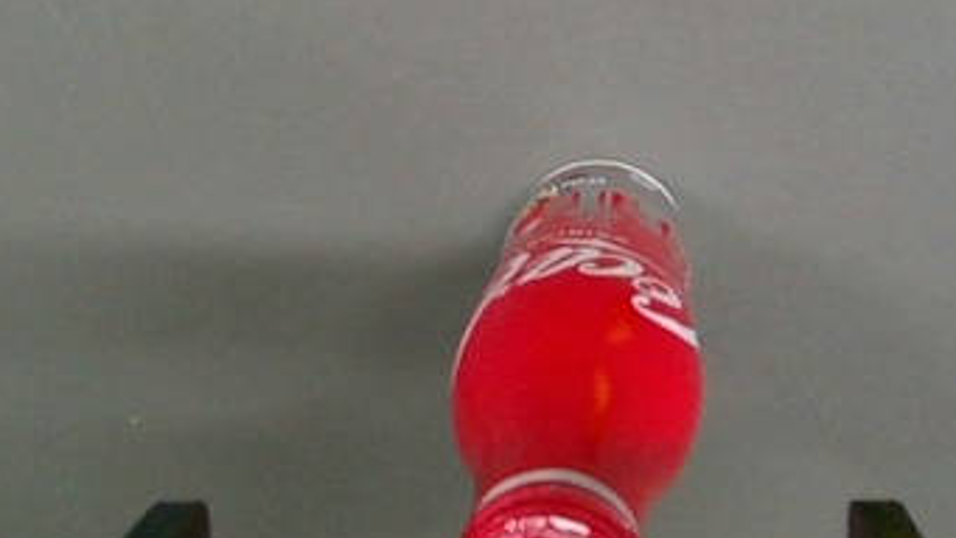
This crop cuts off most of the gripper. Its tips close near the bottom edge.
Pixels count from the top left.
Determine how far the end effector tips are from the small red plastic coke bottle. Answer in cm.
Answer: 4.1cm
